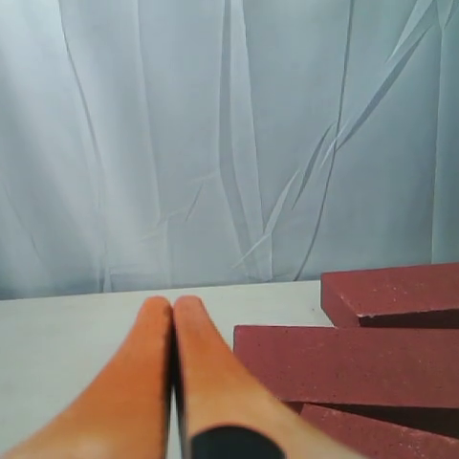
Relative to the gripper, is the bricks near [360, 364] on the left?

No

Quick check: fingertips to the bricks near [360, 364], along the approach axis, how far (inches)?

9.8

